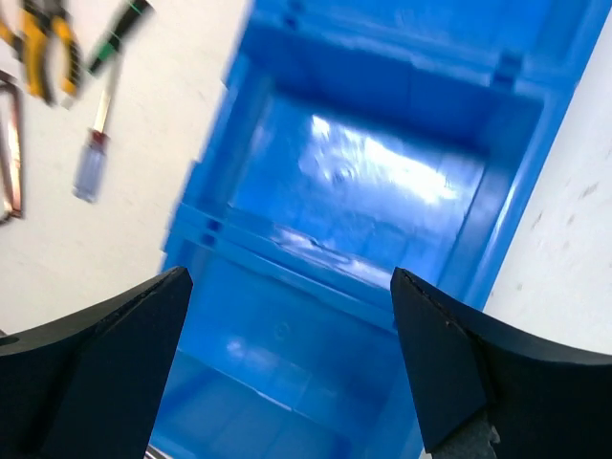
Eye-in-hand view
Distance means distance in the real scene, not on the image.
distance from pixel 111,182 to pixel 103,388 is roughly 36 centimetres
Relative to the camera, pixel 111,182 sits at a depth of 40 centimetres.
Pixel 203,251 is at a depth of 35 centimetres.
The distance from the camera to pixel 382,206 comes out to 33 centimetres.
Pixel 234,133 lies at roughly 33 centimetres from the camera.
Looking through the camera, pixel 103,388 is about 9 centimetres away.
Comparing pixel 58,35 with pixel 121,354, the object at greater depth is pixel 58,35.
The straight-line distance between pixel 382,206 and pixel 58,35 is 41 centimetres.
